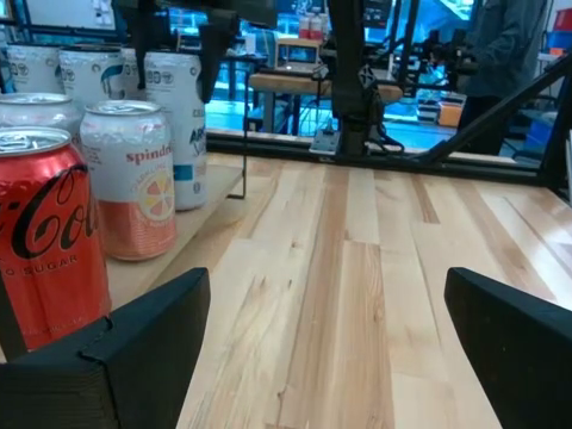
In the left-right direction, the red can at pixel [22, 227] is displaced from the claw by 6 in to the left.
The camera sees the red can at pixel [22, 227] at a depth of 8 in.
